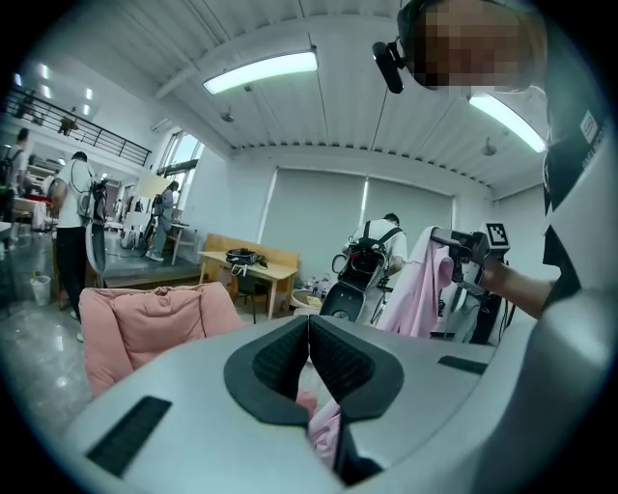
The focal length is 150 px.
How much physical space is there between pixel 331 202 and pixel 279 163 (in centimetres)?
135.7

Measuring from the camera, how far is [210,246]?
111.30 inches

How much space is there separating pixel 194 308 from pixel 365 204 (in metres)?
2.733

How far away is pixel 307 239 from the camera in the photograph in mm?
2662

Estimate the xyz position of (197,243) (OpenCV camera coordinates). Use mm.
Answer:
(-2572, -50, 2903)

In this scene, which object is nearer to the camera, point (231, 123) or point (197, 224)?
point (231, 123)

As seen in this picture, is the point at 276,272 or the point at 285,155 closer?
the point at 276,272

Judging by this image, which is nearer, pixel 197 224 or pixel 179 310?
pixel 179 310

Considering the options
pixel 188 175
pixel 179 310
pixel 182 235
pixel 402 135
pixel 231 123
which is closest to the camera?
pixel 179 310

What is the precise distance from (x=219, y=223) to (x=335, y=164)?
106.97 inches

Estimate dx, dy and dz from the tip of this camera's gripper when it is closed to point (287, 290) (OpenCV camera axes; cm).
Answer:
(-36.7, 71.1, 227.3)

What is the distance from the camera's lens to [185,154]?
3.836 meters

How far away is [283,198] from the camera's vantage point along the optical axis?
110.04 inches

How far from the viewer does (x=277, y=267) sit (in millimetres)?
2286

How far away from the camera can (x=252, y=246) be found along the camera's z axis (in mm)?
2684

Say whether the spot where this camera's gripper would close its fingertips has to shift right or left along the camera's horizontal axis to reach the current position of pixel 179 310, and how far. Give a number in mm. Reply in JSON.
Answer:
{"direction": "left", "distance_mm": 587}

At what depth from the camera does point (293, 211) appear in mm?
2742

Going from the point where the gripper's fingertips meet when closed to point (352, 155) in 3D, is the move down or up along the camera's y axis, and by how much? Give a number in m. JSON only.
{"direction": "up", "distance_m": 1.674}

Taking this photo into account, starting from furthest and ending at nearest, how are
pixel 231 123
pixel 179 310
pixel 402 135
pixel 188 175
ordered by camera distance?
pixel 188 175
pixel 231 123
pixel 402 135
pixel 179 310

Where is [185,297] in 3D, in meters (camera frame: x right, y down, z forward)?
(-0.578, 0.245, 0.546)

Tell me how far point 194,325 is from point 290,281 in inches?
73.56

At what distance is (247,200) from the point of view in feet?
9.274

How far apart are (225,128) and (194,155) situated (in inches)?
113.61

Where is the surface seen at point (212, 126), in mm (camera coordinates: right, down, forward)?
(-1827, -2281, 2018)

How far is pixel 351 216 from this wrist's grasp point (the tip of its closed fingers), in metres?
2.613

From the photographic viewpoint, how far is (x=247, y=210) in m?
2.815

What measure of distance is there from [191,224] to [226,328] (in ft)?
12.224
